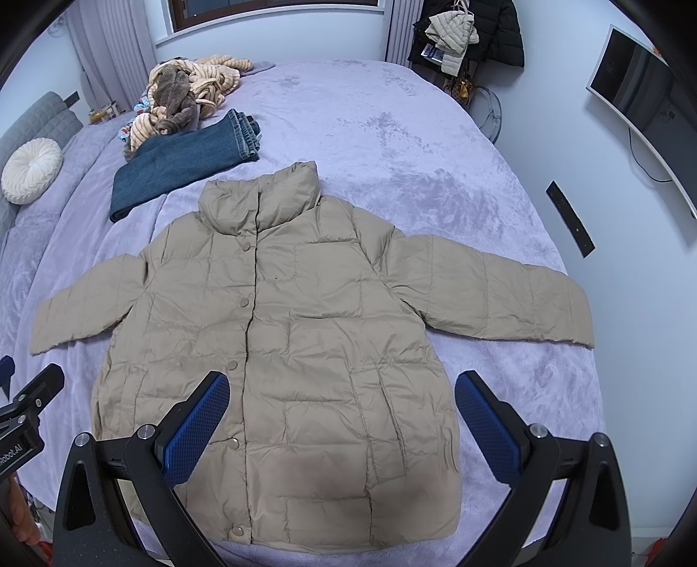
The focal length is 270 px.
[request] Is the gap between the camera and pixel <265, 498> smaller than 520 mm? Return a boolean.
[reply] True
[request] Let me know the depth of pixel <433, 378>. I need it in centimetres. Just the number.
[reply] 32.7
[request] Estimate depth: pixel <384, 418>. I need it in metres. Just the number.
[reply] 0.300
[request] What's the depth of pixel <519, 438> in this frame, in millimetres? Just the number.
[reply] 61
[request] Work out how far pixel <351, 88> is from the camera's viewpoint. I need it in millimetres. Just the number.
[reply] 763
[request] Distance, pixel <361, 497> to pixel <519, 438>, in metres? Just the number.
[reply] 0.279
